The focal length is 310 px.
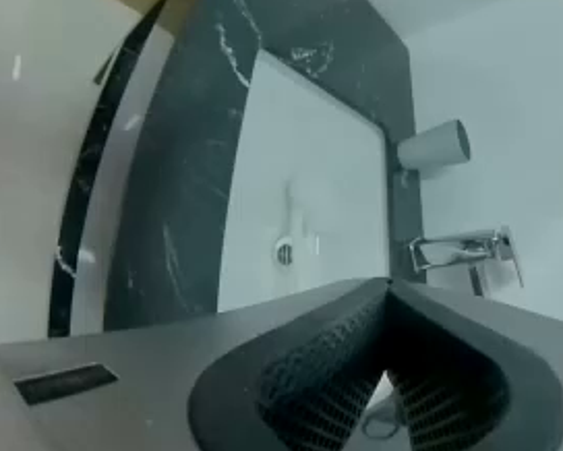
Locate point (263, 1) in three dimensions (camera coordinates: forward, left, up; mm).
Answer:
(362, 43, 293)

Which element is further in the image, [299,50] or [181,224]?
[299,50]

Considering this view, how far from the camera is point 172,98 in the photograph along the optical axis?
0.950 feet

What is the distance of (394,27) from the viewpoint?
66.7 centimetres

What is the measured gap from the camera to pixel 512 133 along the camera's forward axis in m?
0.482

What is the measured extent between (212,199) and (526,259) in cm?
52.0

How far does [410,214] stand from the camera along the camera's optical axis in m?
0.588

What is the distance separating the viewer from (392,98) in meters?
0.588

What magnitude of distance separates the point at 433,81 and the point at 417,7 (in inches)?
7.80

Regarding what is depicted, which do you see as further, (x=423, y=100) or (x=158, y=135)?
(x=423, y=100)

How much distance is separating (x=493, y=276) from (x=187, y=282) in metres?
0.508

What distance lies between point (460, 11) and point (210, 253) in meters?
0.762

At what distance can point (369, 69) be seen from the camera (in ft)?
1.763

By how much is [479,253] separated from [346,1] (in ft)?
1.804

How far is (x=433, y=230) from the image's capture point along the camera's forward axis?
24.01 inches

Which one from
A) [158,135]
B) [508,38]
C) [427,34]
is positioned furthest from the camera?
[427,34]

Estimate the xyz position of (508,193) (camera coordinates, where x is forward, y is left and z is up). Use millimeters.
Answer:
(490, -417, 37)

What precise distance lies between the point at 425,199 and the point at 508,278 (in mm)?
237

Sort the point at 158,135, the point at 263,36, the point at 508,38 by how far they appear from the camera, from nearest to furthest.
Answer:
the point at 158,135
the point at 263,36
the point at 508,38

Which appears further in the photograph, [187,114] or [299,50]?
[299,50]

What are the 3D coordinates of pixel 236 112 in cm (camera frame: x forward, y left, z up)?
(33.7, 5.3, 11.8)

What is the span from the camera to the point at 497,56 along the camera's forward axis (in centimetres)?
50.0

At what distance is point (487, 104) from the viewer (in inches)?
20.54
